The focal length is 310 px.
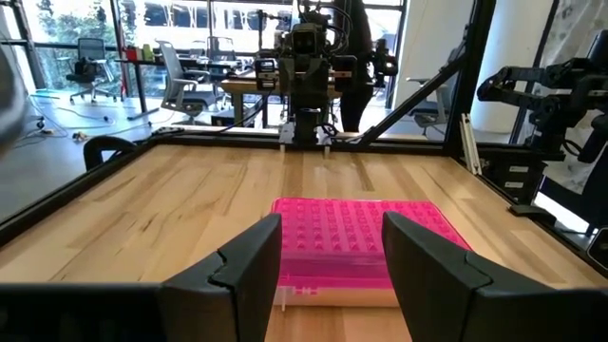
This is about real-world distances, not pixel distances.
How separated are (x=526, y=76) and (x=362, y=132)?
1.635 feet

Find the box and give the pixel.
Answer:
[433,223]

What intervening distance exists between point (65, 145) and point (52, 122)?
2.064 ft

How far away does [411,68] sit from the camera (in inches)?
145.51

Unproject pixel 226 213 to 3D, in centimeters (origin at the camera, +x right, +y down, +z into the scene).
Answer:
(-11.9, 5.8, 45.9)

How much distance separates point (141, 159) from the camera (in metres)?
0.646

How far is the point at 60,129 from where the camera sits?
11.360 ft

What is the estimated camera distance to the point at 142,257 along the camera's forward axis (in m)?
0.356

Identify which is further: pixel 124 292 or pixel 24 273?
pixel 24 273

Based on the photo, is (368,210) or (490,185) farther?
(490,185)

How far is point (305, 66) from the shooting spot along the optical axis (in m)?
0.551

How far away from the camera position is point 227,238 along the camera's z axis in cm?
40.0

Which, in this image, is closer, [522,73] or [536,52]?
[522,73]

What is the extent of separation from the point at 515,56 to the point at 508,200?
3162 mm

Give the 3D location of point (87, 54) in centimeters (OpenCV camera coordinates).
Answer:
(-303.7, -166.7, 423.5)

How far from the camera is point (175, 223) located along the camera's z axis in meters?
0.428

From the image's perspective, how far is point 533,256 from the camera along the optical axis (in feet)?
1.289

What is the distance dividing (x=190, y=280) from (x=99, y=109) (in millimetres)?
5046
